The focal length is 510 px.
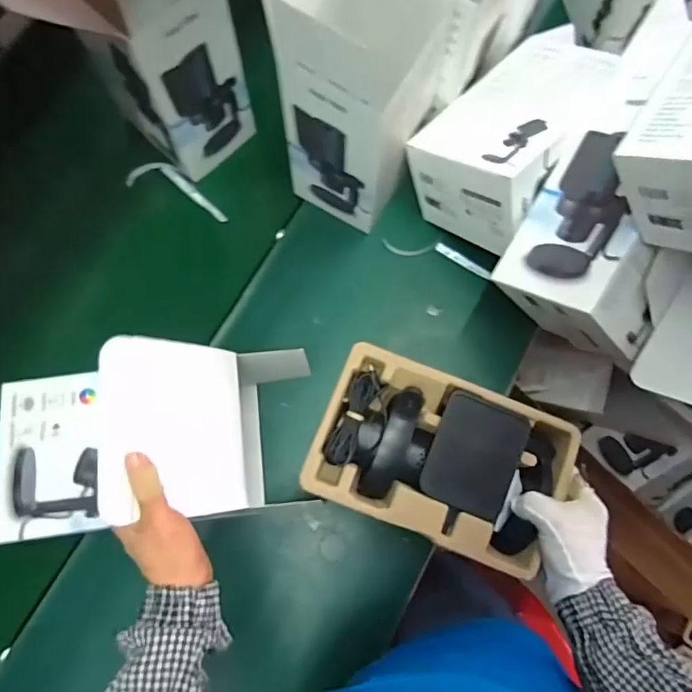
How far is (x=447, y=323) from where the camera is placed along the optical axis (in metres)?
0.66

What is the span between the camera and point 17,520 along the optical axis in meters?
0.47

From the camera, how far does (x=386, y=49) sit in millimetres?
517

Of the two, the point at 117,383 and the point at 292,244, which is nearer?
the point at 117,383

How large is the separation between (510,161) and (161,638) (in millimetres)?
521

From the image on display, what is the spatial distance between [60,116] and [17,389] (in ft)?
1.91

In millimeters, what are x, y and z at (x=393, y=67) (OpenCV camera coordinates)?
(48, -281, 518)

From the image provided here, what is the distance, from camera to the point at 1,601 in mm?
655

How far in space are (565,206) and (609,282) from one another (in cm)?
10.0

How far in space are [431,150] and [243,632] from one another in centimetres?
56.4

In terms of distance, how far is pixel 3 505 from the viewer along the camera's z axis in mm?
478

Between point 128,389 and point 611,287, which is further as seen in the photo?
point 611,287

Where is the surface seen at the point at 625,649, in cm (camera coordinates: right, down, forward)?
(21.1, 22.9, 38.7)

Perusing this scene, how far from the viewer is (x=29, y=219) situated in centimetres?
84.5

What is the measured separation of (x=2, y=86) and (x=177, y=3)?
0.47 meters

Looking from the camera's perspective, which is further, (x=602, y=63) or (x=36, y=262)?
(x=36, y=262)

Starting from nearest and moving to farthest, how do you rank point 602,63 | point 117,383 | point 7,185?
point 117,383
point 602,63
point 7,185

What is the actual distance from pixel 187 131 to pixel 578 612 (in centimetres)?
65.3

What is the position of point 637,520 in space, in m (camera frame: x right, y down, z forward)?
(0.443, 0.265, 0.780)

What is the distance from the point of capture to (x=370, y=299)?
2.180ft

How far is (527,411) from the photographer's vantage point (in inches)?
19.02

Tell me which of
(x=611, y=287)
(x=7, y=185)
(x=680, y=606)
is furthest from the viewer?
(x=680, y=606)

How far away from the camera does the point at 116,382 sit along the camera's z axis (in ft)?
1.34
